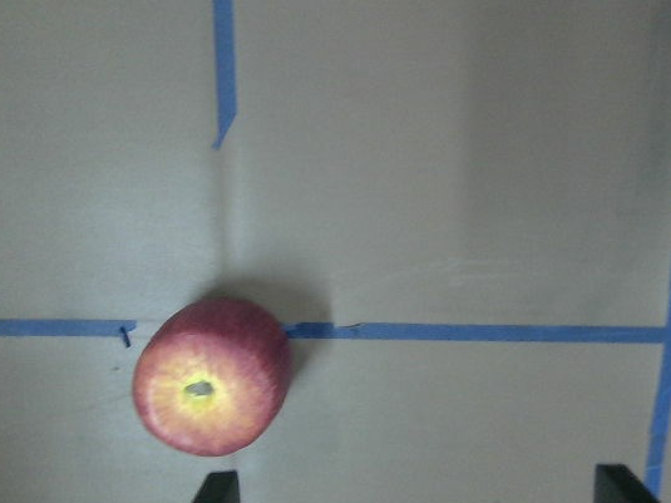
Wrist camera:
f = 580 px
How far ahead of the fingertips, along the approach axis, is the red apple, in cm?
10.9
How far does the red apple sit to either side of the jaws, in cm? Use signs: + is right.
-8.5
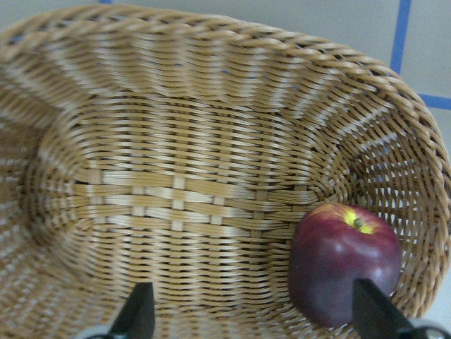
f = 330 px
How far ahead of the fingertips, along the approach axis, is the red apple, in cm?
5.0
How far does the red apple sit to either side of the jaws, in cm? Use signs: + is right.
6.2
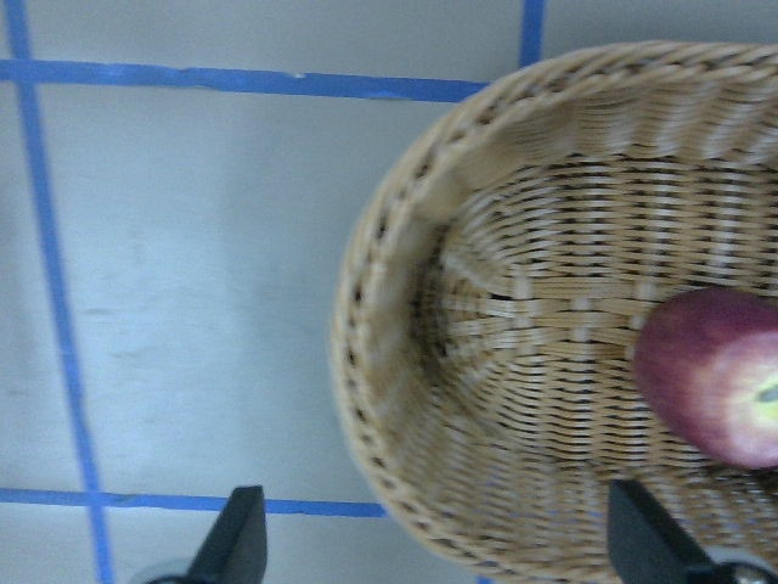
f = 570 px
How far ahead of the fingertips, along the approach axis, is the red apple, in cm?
8.8
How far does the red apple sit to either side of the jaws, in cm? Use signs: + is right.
12.5
